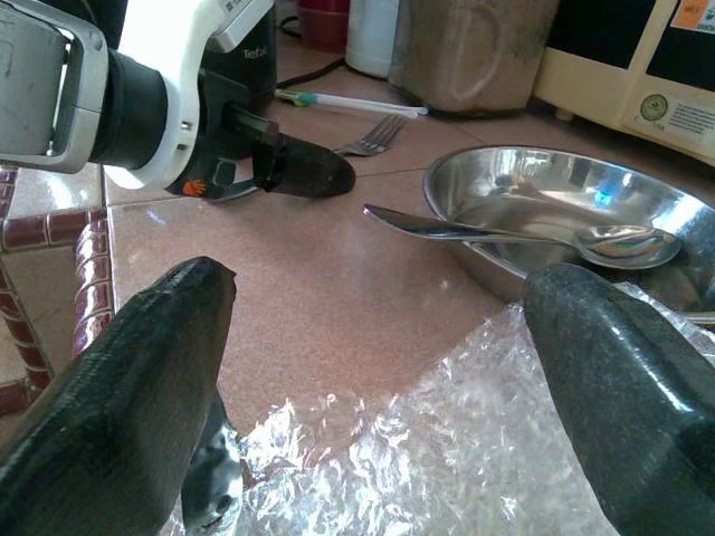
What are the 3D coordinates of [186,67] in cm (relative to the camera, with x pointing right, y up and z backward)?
(-7.0, 7.9, -18.0)

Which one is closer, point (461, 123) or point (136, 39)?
point (136, 39)

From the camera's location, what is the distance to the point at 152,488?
0.204ft

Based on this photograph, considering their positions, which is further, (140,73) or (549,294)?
(140,73)

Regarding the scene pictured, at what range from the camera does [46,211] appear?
0.24 m

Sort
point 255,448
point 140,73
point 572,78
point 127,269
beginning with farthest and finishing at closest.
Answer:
point 572,78, point 127,269, point 140,73, point 255,448

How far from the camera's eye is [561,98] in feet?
1.35

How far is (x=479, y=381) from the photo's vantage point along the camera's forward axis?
0.12m

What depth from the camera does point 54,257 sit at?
231mm

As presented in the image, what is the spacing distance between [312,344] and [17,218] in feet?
0.60

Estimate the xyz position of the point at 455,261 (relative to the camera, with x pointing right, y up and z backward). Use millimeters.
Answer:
(50, 0, -228)

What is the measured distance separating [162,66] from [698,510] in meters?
0.21

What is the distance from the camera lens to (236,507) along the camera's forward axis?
4.23 inches

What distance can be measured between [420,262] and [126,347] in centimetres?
17.4

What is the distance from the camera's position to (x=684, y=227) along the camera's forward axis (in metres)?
0.23

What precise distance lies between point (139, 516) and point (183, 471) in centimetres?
1.3

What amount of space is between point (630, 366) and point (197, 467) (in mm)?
114

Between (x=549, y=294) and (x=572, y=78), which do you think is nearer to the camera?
(x=549, y=294)

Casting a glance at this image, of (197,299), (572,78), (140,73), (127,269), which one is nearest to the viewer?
(197,299)

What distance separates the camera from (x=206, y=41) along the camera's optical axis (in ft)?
0.62

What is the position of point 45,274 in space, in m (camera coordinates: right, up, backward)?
(-0.166, -0.007, -0.233)

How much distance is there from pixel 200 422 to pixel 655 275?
23.0 centimetres

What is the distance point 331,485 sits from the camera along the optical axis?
0.11 m
